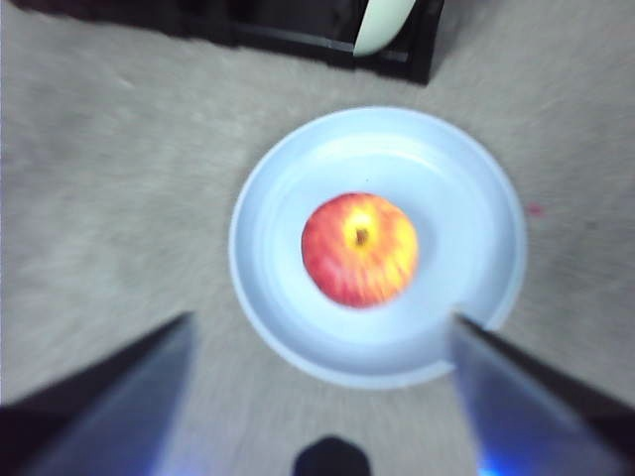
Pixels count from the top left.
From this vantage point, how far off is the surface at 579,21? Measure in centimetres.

The camera is 36.2 cm from the surface at 579,21.

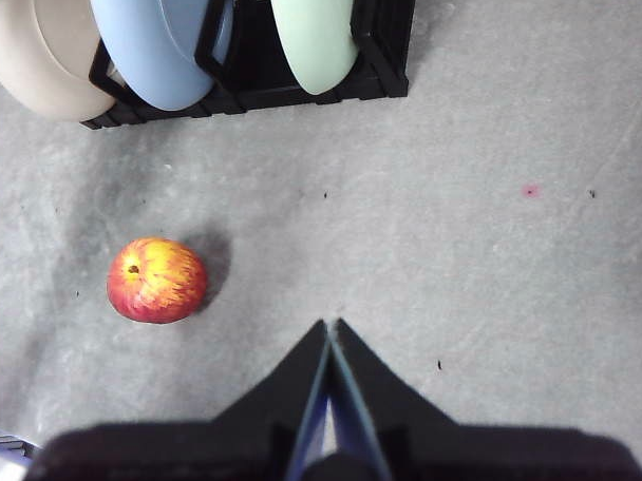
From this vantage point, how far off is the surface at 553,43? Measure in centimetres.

The camera is 33.9 cm from the surface at 553,43.

